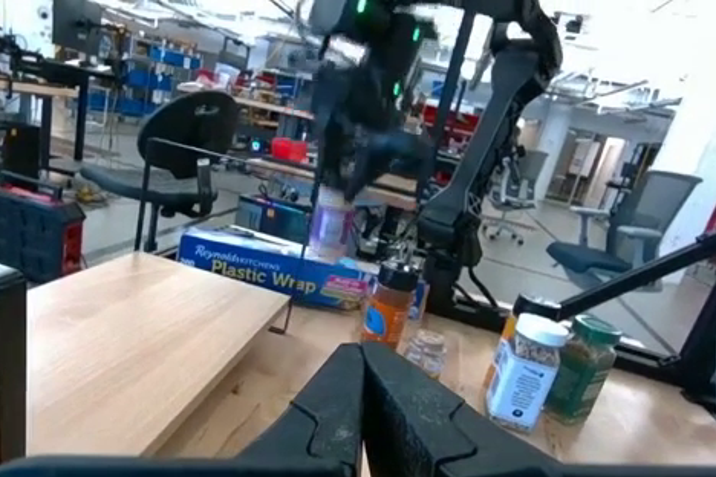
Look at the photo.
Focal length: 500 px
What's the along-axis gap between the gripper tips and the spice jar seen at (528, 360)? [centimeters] Around 30.2cm to go.
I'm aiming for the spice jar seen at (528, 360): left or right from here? Should be right.
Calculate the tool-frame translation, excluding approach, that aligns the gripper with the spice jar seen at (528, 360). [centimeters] Shift 18.8cm right and 16.7cm down.
